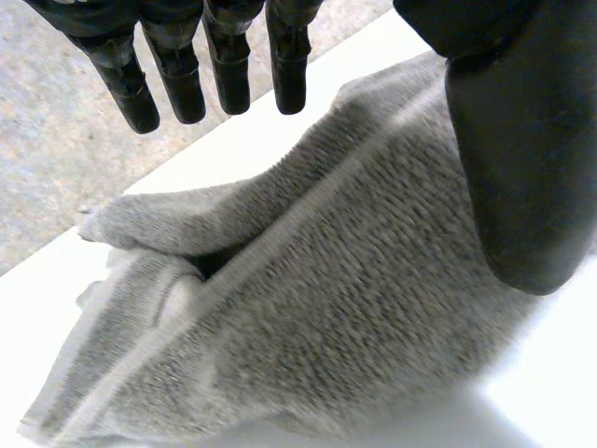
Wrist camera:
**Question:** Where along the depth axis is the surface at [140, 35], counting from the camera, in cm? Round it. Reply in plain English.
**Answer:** From the lens, the surface at [140, 35] is about 58 cm away.

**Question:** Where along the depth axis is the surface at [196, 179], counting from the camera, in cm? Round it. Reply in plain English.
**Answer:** From the lens, the surface at [196, 179] is about 53 cm away.

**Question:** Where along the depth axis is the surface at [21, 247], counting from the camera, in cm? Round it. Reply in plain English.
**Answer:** From the lens, the surface at [21, 247] is about 58 cm away.

